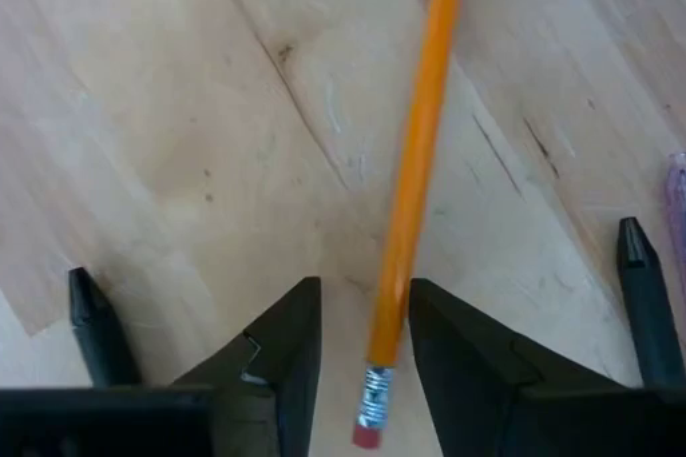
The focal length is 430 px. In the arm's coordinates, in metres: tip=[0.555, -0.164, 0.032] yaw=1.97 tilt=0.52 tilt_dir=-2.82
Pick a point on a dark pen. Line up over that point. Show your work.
Dark pen: at (99, 332)
Going straight down, the gripper lands at: (366, 296)
Gap right in the picture ≈ -0.063 m
Gap up in the picture ≈ -0.008 m
Picture right, in the arm's axes = (cos(yaw), sin(yaw)) = (cos(1.97), sin(1.97)) = (-0.389, 0.921)
Picture up, in the arm's axes = (-sin(yaw), cos(yaw)) = (-0.921, -0.389)
Move = gap right · picture right + gap up · picture up = -0.063 · (-0.389, 0.921) + (-0.008) · (-0.921, -0.389) = (0.032, -0.055) m
New position = tip + move = (0.555, -0.164) + (0.032, -0.055) = (0.587, -0.219) m
Distance to move = √(0.032² + (-0.055)²) = 0.064 m
Lined up already (within 0.02 m)? 0.064 ≥ 0.02, so no
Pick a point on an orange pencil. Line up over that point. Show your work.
Orange pencil: at (417, 158)
Going straight down, the gripper lands at: (366, 296)
Gap right in the picture ≈ 0.012 m
Gap up in the picture ≈ 0.034 m
Picture right, in the arm's axes = (cos(yaw), sin(yaw)) = (cos(1.97), sin(1.97)) = (-0.389, 0.921)
Picture up, in the arm's axes = (-sin(yaw), cos(yaw)) = (-0.921, -0.389)
Move = gap right · picture right + gap up · picture up = 0.012 · (-0.389, 0.921) + 0.034 · (-0.921, -0.389) = (-0.036, -0.002) m
New position = tip + move = (0.555, -0.164) + (-0.036, -0.002) = (0.519, -0.166) m
Distance to move = √((-0.036)² + (-0.002)²) = 0.036 m
Lined up already (within 0.02 m)? 0.036 ≥ 0.02, so no
